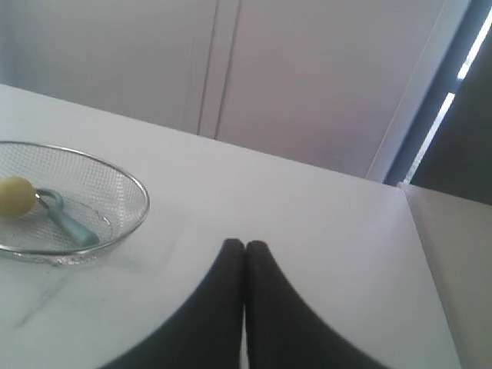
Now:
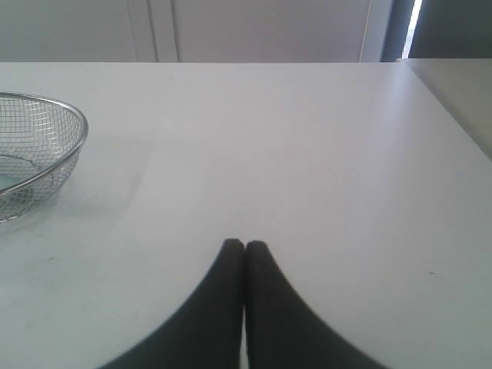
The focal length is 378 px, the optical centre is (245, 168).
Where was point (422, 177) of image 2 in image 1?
[385, 306]
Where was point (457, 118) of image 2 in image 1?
[429, 257]
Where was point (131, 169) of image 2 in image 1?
[170, 240]
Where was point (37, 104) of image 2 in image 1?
[117, 175]
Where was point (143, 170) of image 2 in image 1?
[179, 243]
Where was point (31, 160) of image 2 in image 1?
[97, 211]
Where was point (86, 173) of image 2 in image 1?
[137, 235]
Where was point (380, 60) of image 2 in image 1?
[391, 168]
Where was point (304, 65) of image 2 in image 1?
[321, 173]
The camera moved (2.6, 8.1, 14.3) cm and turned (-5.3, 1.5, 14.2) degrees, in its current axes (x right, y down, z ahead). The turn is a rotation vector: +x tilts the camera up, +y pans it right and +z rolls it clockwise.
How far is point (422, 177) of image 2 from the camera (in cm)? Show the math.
In image 1: (385, 306)
Lens distortion: small
Corrected for the turn = (385, 306) rotated by (5.3, -1.5, -14.2) degrees = (395, 231)
Shift in y = 231 - 177 = 54 px
Pixels from centre = 231 - 168 = 63 px
Depth = (focal length * move down - pixels from centre * move ahead) / shift = (378 * 8.1 - 63 * 14.3) / 54 = (3061.8 - 900.9) / 54 = 2160.9 / 54 = 40.0 cm
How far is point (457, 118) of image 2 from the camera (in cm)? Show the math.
In image 1: (429, 257)
Lens distortion: small
Corrected for the turn = (429, 257) rotated by (5.3, -1.5, -14.2) degrees = (426, 175)
Shift in y = 175 - 118 = 57 px
Pixels from centre = 175 - 168 = 7 px
Depth = (focal length * move down - pixels from centre * move ahead) / shift = (378 * 8.1 - 7 * 14.3) / 57 = (3061.8 - 100.1) / 57 = 2961.7 / 57 = 52.0 cm
